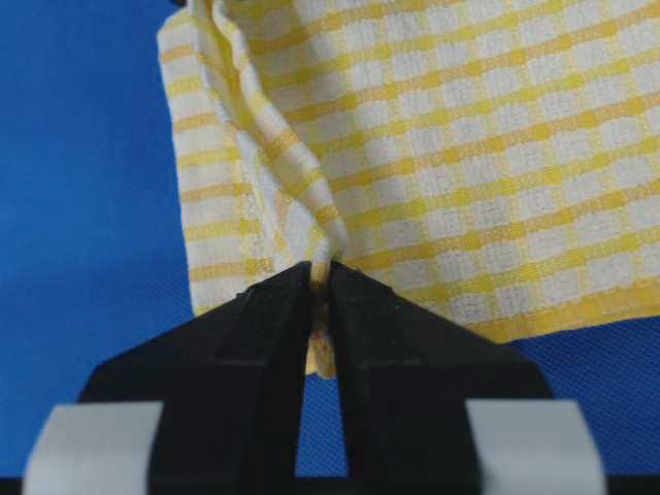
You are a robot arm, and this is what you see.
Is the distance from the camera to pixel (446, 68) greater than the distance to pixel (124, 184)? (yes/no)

no

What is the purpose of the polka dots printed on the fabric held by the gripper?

It has stripes, not polka dots.

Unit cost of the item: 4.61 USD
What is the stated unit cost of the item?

4.61 USD.

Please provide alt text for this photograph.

A robotic gripper pinches the edge of a patterned cloth lying on a flat surface.

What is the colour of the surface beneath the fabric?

Blue.

